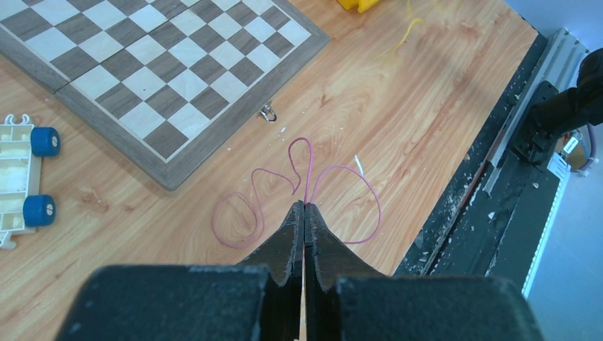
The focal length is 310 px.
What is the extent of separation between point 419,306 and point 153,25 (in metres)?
0.401

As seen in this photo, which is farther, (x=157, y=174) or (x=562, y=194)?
(x=562, y=194)

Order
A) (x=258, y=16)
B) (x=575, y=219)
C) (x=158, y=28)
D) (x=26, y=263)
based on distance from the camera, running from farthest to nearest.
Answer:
(x=575, y=219) > (x=258, y=16) > (x=158, y=28) > (x=26, y=263)

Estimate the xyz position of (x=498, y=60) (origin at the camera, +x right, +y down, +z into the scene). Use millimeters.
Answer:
(353, -209, 560)

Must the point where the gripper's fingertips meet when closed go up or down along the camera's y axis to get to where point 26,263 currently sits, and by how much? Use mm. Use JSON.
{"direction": "down", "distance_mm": 59}

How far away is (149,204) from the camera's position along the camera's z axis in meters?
0.302

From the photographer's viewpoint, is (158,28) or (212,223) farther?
(158,28)

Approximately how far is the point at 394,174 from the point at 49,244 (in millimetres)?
372

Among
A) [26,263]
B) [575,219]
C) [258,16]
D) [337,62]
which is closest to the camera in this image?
[26,263]

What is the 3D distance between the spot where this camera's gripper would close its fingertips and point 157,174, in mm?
199

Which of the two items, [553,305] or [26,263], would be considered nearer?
[26,263]

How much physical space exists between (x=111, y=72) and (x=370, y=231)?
32.8 centimetres

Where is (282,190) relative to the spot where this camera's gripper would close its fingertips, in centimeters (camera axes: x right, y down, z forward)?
(-2.6, 0.2, 20.0)

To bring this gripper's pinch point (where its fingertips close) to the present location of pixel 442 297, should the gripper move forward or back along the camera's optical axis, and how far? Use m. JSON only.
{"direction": "back", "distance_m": 0.117}

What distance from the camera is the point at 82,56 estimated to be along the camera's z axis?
0.304 metres

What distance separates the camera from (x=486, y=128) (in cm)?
49.1

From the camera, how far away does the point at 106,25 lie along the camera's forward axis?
1.059ft

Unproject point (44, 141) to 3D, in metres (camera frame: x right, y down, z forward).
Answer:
(-0.230, -0.028, 0.266)

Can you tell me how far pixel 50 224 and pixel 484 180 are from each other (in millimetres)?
521

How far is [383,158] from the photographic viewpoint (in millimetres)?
407

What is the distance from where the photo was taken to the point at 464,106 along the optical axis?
490mm

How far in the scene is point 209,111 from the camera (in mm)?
327

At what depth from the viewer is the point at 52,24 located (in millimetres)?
306

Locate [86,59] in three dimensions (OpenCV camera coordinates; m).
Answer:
(-0.221, -0.114, 0.305)

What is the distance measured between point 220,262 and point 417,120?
12.96 inches

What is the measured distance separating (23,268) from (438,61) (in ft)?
1.916

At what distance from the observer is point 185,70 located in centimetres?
33.4
